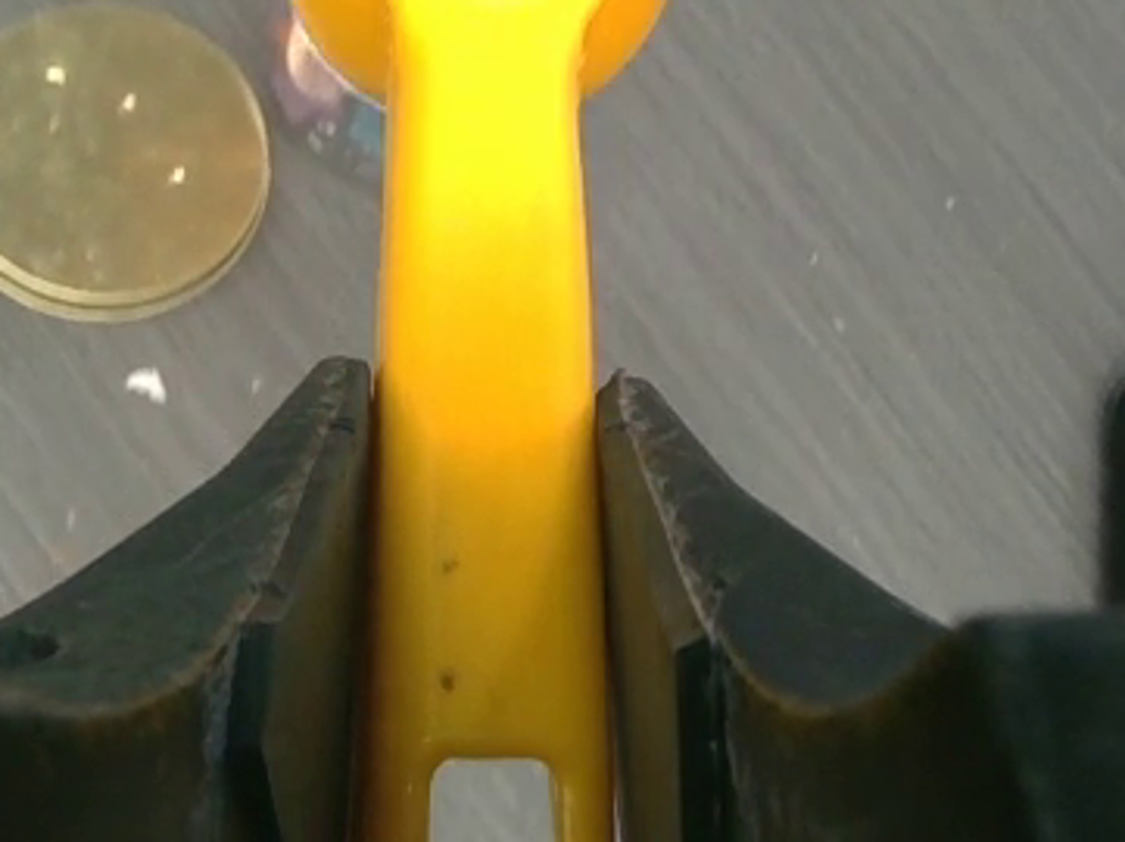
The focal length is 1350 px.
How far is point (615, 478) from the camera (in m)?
0.12
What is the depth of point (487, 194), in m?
0.14
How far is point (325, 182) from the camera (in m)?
0.37
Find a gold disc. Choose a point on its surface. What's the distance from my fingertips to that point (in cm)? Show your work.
Where the fingertips would meet: pixel (486, 399), depth ≈ 14.9 cm
Gold disc: pixel (104, 154), depth ≈ 34.6 cm
Forward = object depth - fingertip depth = 34.6 - 14.9 = 19.7 cm
Right of the fingertips ≈ -10.2 cm
Down from the fingertips ≈ -3.9 cm
Total distance = √(forward² + right² + down²) = √(19.7² + (-10.2)² + (-3.9)²) = 22.5 cm
